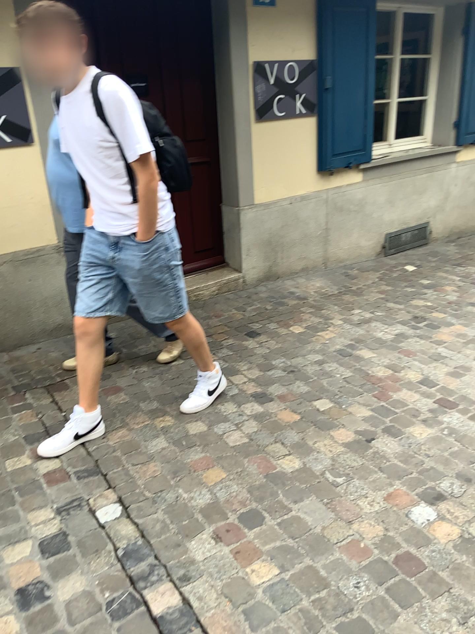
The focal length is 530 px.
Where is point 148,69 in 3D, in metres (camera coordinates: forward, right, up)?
(3.39, -0.57, 1.55)

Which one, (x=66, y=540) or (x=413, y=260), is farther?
(x=413, y=260)

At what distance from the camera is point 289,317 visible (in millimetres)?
3631

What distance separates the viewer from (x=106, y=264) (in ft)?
6.76

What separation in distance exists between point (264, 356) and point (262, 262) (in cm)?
130

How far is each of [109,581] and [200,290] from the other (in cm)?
255

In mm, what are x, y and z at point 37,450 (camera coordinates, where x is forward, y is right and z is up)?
(2170, -821, -579)

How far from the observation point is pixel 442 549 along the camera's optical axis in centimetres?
171

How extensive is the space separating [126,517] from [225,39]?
3123 millimetres

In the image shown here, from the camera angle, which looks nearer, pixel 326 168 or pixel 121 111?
pixel 121 111

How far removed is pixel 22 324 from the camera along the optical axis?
10.3ft

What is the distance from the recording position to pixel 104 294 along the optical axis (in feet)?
6.97

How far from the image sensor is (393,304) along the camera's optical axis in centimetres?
383

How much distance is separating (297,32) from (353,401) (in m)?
2.64

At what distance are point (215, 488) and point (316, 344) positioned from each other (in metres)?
1.43

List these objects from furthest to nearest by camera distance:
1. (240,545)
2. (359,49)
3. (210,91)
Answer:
(359,49) → (210,91) → (240,545)

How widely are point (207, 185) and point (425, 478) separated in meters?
2.59

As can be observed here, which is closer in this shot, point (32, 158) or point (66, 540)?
point (66, 540)

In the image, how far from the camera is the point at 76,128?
1752mm

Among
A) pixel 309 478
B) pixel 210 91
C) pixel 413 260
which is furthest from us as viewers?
pixel 413 260

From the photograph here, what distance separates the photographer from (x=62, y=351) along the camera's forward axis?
3.08m

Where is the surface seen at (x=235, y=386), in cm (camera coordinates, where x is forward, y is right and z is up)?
(273, -1, -39)

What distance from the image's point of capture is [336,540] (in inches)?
68.7
